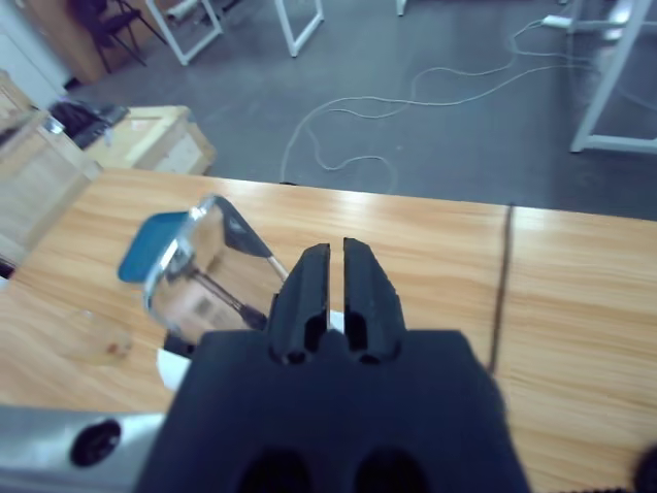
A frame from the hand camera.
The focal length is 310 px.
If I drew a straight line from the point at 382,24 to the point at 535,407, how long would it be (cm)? 322.2 centimeters.
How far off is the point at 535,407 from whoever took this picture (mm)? 332 millimeters.
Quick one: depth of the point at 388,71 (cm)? 227.7 centimeters.
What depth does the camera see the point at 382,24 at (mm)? 2740 millimeters.
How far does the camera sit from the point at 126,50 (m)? 3.708 meters.
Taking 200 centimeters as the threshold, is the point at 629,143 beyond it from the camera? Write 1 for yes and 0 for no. 0
